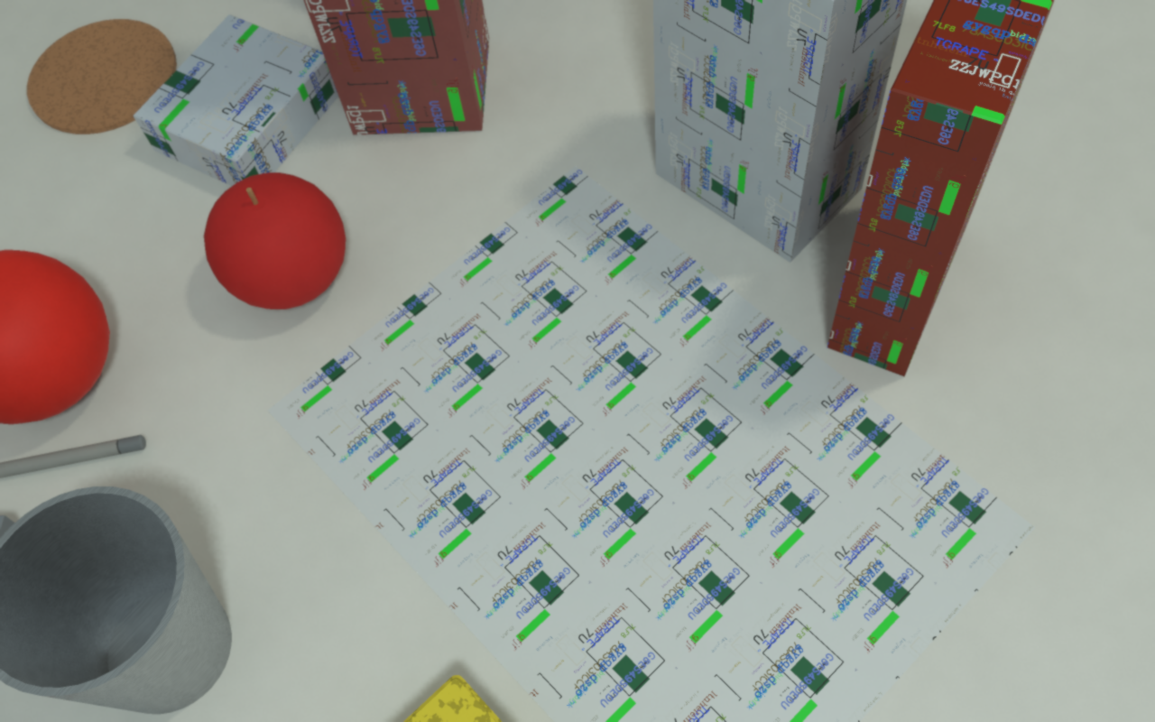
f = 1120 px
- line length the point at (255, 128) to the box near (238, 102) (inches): 1
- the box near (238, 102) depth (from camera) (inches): 24
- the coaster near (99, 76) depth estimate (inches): 26
